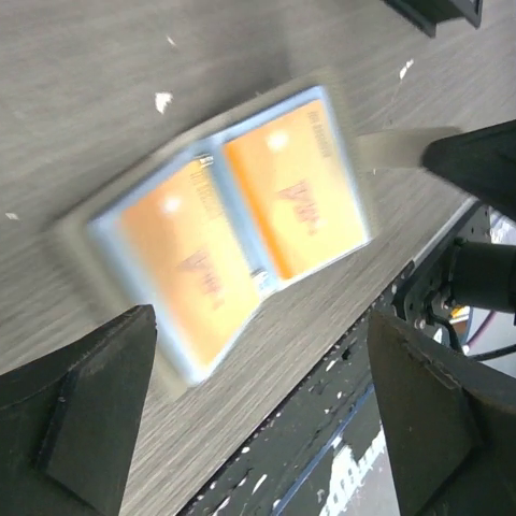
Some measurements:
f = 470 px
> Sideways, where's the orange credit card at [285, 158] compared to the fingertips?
right: 0.5 in
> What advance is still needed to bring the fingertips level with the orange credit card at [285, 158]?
about 3.8 in
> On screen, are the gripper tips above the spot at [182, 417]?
yes
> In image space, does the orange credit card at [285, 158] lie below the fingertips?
no
